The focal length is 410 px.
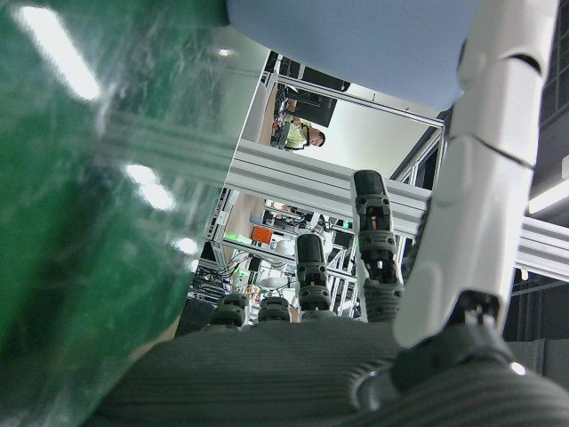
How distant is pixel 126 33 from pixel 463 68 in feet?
0.313

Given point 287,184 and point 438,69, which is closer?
point 438,69

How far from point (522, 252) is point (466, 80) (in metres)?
0.462

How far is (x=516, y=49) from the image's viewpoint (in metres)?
0.112

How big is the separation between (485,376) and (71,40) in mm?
115

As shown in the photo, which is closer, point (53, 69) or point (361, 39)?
point (53, 69)

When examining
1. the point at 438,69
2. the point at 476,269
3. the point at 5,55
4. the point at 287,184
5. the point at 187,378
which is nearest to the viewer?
the point at 5,55

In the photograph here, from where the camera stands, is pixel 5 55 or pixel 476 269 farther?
pixel 476 269

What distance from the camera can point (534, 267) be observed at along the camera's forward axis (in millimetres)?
511

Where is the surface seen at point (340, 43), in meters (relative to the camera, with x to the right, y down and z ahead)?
(0.024, -0.075, 0.179)

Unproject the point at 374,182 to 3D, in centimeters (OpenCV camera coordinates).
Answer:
(5.0, -1.9, 23.3)

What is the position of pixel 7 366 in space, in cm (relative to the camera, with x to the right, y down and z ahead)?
(-6.6, 3.5, 9.7)

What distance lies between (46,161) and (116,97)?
0.101 feet

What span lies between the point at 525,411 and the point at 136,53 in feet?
0.442

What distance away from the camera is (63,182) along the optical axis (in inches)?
3.97

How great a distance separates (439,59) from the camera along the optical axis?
6.94 inches

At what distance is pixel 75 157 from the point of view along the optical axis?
102 mm

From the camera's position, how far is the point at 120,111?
118 mm

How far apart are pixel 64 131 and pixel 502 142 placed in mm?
108

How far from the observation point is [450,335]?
0.303ft

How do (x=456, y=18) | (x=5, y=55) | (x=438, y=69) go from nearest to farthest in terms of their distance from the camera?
(x=5, y=55)
(x=456, y=18)
(x=438, y=69)

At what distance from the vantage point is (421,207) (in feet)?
1.671

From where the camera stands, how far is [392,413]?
0.097 meters
